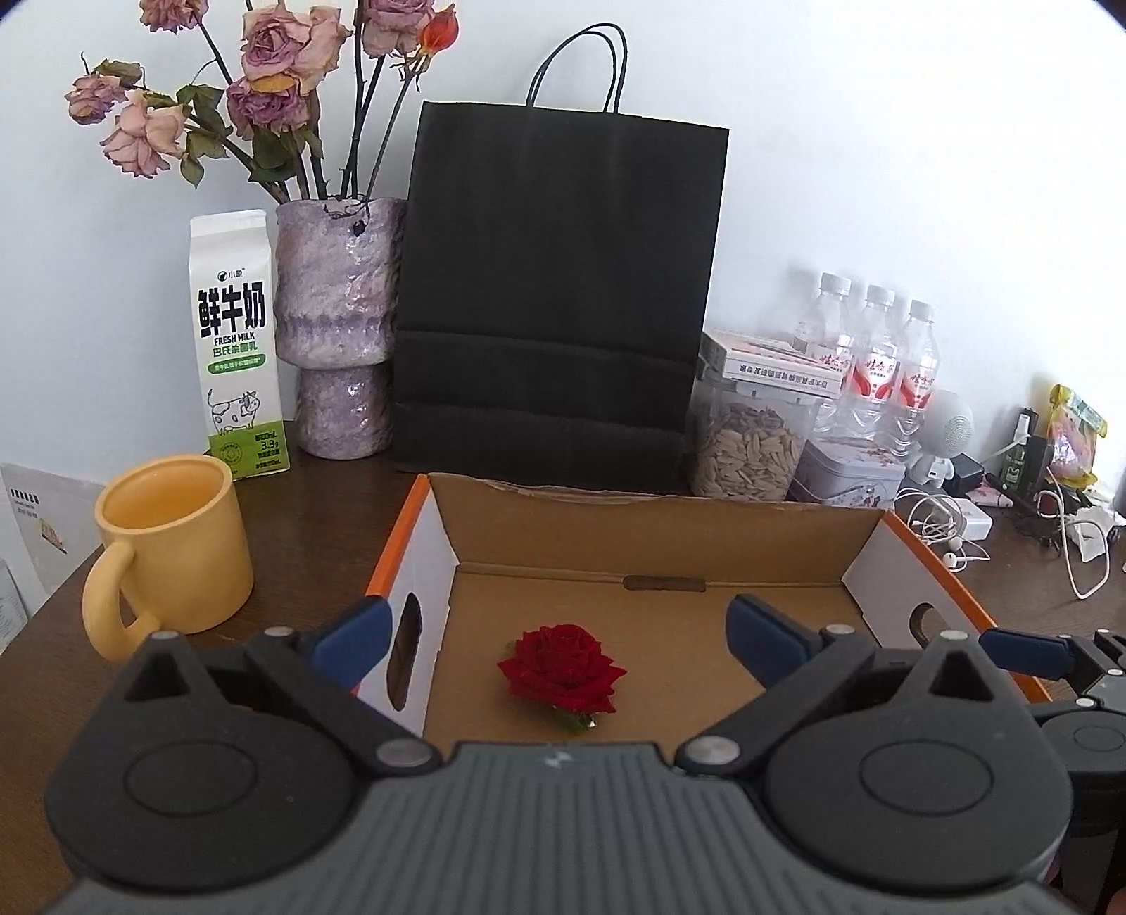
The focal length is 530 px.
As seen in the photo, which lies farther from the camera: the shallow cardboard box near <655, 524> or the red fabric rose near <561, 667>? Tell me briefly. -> The shallow cardboard box is the farther one.
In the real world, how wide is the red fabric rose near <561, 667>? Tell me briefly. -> Approximately 5.5 centimetres.
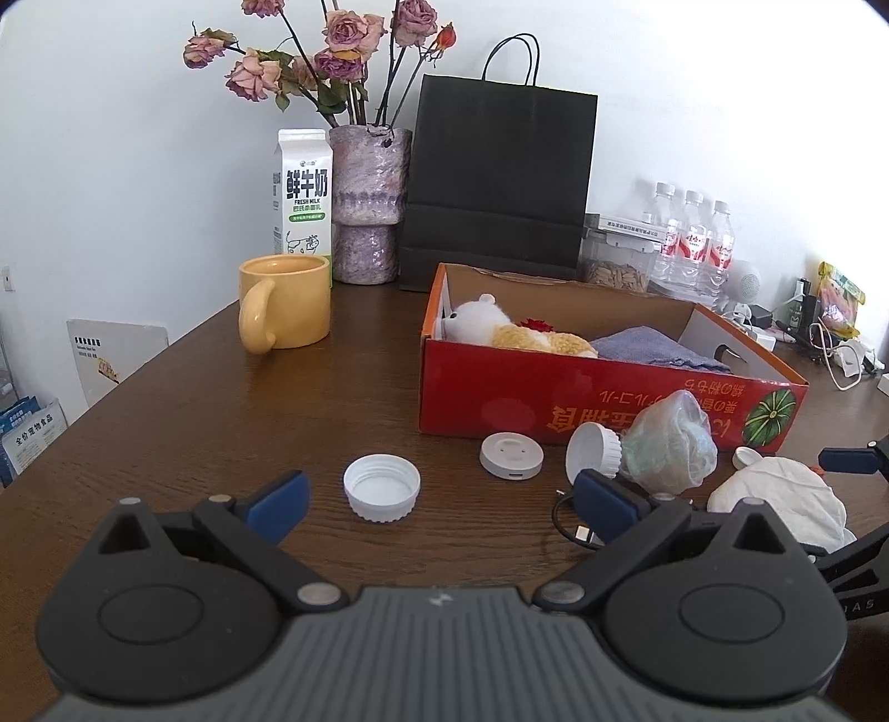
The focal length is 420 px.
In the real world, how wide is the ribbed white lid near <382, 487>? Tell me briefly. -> Approximately 4.1 centimetres.
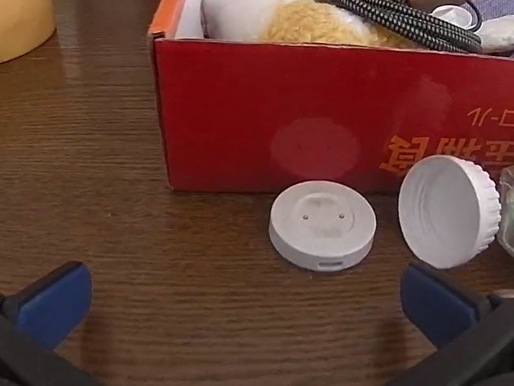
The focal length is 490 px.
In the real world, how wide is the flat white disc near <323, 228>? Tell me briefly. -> Approximately 4.0 centimetres.
